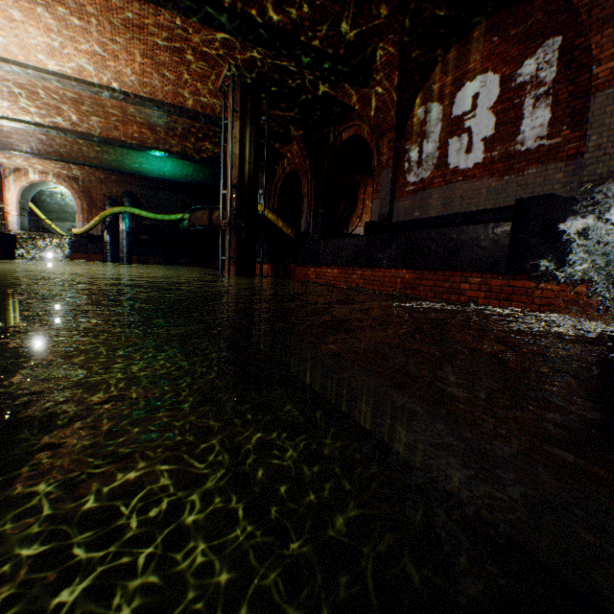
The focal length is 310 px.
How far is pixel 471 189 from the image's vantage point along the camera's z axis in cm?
700

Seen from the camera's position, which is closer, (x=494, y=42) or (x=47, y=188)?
(x=494, y=42)

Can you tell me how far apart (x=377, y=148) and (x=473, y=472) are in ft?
29.3

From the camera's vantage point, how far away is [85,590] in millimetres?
4254

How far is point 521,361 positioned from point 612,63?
4.87 metres

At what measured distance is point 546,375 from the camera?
380 cm

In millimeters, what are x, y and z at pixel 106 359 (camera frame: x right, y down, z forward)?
(-9033, 2350, 13797)

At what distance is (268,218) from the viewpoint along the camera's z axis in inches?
617

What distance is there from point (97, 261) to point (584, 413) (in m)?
24.5

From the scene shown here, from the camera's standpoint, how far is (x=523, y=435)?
4.04 metres

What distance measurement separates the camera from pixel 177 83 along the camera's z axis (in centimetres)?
954

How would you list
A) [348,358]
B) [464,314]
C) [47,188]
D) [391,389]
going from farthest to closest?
[47,188] → [348,358] → [391,389] → [464,314]

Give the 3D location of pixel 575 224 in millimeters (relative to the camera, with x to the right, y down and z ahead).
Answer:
(3021, -924, 3459)

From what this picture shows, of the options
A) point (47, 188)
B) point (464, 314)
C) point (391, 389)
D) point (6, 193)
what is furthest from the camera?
point (47, 188)

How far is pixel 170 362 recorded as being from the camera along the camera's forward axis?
13773 mm

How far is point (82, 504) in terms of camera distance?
5.68 m

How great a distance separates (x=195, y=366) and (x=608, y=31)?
14.2 m

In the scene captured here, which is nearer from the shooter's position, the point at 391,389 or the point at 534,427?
the point at 534,427

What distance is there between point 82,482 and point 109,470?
1.51ft

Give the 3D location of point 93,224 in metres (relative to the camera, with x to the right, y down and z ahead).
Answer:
(-13.77, -5.35, 19.80)

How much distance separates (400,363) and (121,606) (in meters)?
5.49

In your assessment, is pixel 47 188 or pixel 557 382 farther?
pixel 47 188

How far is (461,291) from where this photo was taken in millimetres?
4789
